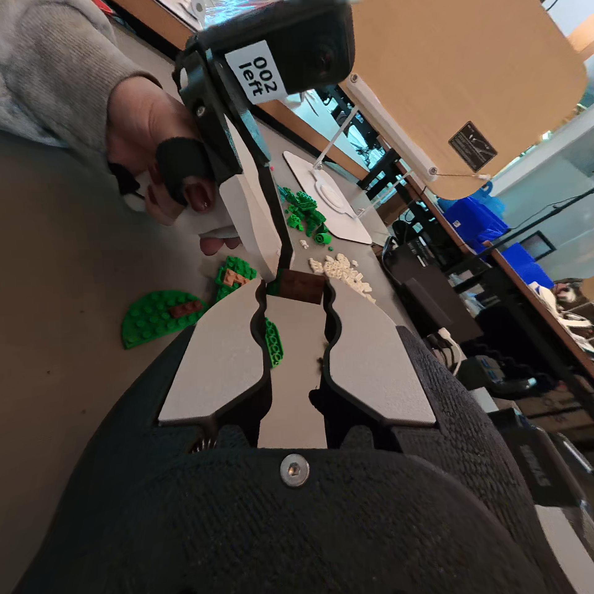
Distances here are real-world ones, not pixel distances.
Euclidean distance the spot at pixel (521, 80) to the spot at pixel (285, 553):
0.59 meters
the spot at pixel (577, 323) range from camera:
1.27 meters
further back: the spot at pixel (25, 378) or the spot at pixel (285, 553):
the spot at pixel (25, 378)
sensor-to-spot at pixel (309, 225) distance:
0.38 meters
